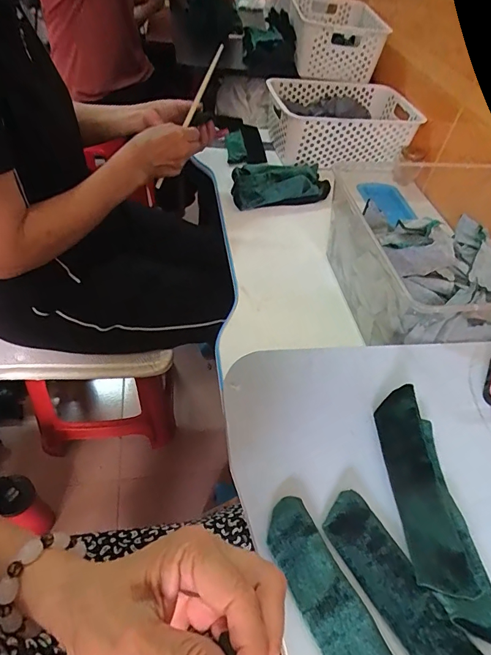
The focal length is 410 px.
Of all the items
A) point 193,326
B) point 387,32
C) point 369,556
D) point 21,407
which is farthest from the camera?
point 21,407

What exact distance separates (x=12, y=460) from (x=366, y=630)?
1000 mm

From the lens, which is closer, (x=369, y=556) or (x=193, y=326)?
(x=369, y=556)

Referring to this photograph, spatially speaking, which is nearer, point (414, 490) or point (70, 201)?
point (414, 490)

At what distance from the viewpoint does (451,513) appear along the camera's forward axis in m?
0.34

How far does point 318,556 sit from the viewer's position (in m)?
0.32

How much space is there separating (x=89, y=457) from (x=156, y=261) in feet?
2.02

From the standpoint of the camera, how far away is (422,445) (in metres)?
0.37

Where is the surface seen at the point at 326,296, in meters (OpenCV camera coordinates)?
(0.127, -0.049, 0.638)

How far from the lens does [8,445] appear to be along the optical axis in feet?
3.35

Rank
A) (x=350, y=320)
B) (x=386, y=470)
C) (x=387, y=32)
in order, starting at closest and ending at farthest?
(x=386, y=470)
(x=350, y=320)
(x=387, y=32)

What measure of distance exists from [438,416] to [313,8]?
3.463 feet

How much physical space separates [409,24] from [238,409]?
992 millimetres

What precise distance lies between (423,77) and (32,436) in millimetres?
1247

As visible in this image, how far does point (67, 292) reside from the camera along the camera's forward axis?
0.61 metres

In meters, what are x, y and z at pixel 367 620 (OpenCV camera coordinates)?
(0.087, 0.210, 0.291)

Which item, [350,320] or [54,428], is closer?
[350,320]

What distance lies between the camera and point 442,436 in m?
0.40

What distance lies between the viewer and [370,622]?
0.29 metres

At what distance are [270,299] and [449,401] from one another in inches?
11.23

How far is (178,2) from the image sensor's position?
3.629ft

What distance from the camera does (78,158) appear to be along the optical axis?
750 mm

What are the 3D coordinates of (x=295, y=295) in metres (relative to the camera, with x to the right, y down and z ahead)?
(0.077, -0.050, 0.628)
